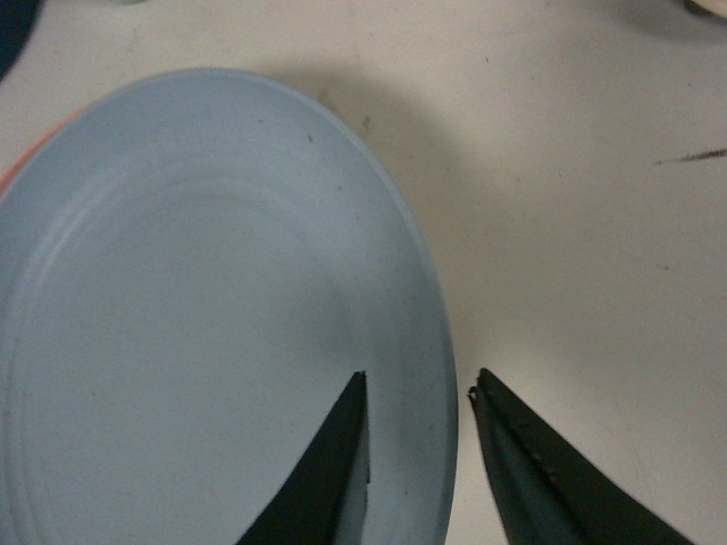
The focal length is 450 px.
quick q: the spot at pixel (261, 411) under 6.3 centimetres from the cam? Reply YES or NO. NO.
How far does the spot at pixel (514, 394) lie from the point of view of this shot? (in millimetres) 90 millimetres.
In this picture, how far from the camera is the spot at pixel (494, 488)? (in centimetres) 9.2 centimetres.
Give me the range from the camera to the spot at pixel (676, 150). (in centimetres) 14.4 centimetres.
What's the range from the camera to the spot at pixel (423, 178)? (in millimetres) 170 millimetres.
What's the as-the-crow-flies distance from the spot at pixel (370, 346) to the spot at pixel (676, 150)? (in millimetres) 117 millimetres.
